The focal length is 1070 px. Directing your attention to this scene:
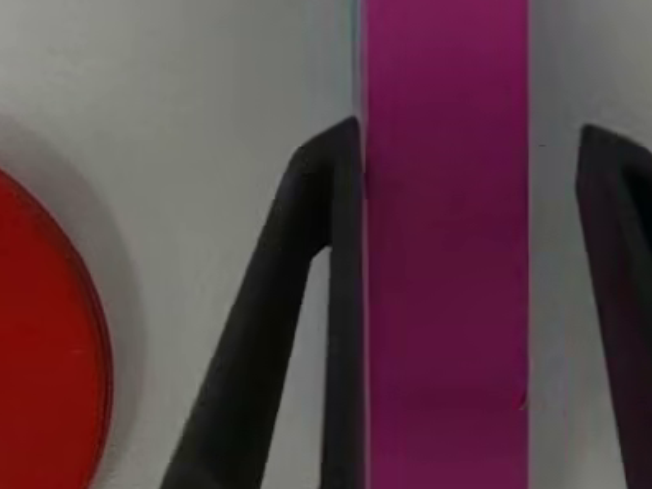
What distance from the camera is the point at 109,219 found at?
0.14 metres

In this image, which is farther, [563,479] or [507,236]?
[563,479]

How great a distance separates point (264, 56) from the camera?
14.2 cm

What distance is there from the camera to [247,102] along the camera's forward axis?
0.14 metres

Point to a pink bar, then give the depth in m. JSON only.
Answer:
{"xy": [442, 165], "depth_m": 0.121}

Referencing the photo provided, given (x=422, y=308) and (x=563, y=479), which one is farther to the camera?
(x=563, y=479)

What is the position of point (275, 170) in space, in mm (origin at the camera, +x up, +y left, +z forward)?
(10, 6, 143)

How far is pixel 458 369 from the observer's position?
0.409ft

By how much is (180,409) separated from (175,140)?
36 mm

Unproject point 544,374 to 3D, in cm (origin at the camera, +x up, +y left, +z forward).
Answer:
(-1.8, -3.0, 14.6)

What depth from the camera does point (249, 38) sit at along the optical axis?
142 millimetres

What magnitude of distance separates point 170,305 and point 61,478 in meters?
0.03

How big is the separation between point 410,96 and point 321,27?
2.7 cm

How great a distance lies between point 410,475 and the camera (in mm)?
126

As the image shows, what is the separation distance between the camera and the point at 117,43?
141mm

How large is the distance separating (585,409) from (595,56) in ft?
0.16

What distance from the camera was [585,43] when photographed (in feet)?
0.47
